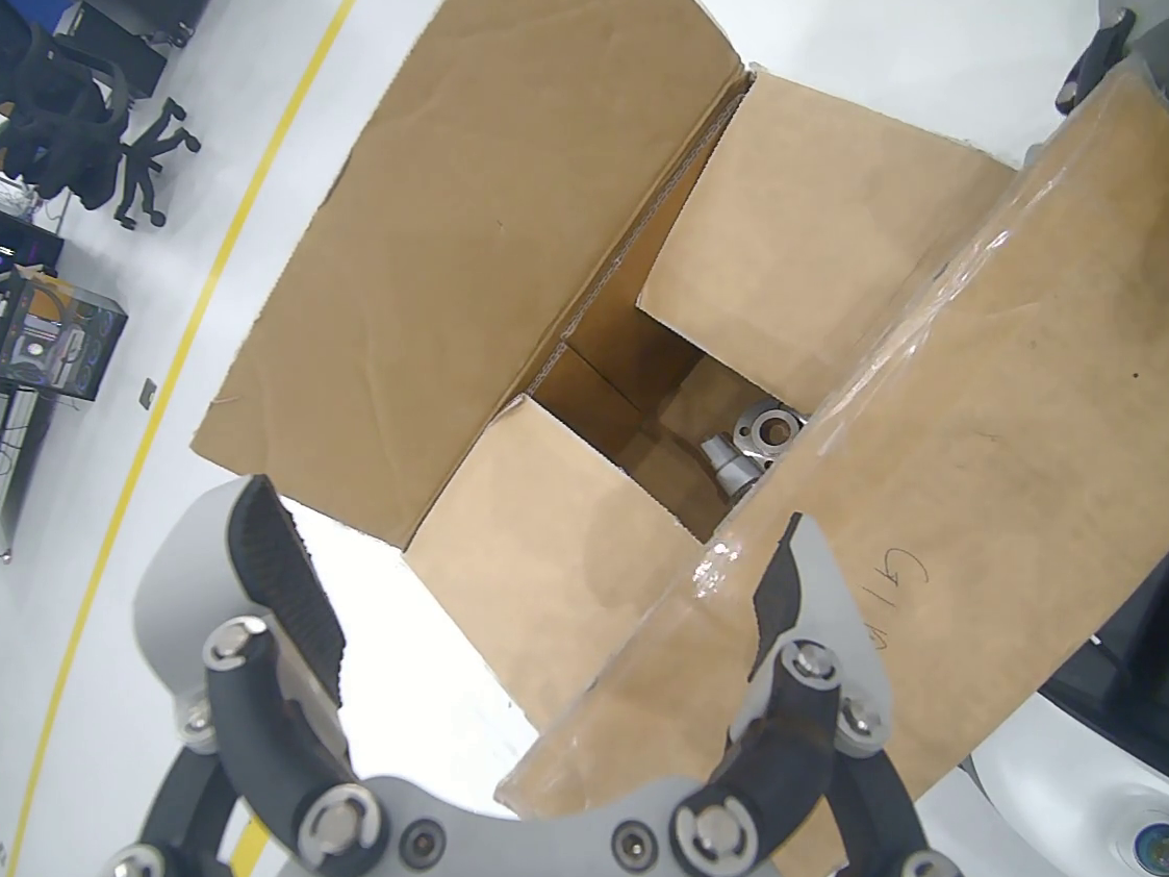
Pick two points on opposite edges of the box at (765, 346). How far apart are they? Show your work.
Actual span ~ 30.0 cm
Endpoints: (537, 723), (901, 124)
Span in the image = sqrt((901 - 537)**2 + (723 - 124)**2) = 701 px
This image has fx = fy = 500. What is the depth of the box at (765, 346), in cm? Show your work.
Distance = focal length * actual span / span in the image = 500 * 30.0 / 701 = 21.4 cm
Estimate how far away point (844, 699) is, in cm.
8.1
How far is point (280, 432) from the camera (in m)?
0.245
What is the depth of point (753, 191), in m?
0.218
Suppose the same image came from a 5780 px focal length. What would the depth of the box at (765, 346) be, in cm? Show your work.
Distance = focal length * actual span / span in the image = 5780 * 30.0 / 701 = 247.4 cm
